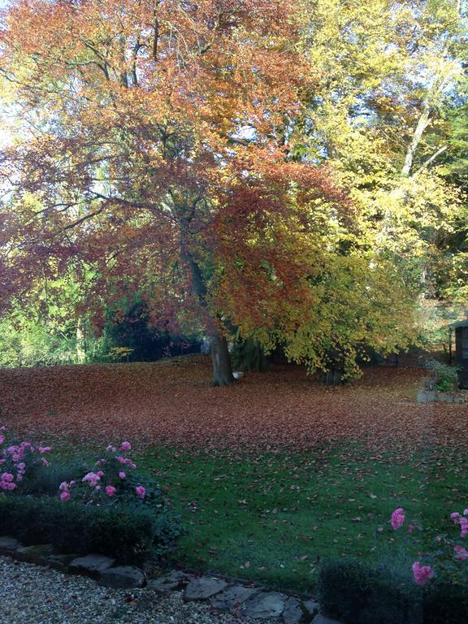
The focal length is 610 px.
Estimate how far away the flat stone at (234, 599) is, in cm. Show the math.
Edge pixels: (212, 607), (253, 587)
True size ≈ 29.4 cm
Size in the image = sqrt((253 - 212)^2 + (607 - 587)^2) = 46 px
Depth = focal length * true size / size in the image = 610 * 29.4 / 46 = 389.9 cm
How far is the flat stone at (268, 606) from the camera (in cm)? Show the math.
Edge pixels: (244, 606), (285, 606)
True size ≈ 25.7 cm
Size in the image = 285 - 244 = 41 px
Depth = focal length * true size / size in the image = 610 * 25.7 / 41 = 382.4 cm
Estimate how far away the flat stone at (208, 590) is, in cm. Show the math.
Edge pixels: (183, 594), (227, 583)
True size ≈ 30.5 cm
Size in the image = sqrt((227 - 183)^2 + (594 - 583)^2) = 45 px
Depth = focal length * true size / size in the image = 610 * 30.5 / 45 = 413.4 cm
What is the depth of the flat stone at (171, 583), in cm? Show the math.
Edge pixels: (151, 590), (190, 575)
True size ≈ 28.8 cm
Size in the image = sqrt((190 - 151)^2 + (590 - 575)^2) = 42 px
Depth = focal length * true size / size in the image = 610 * 28.8 / 42 = 418.3 cm
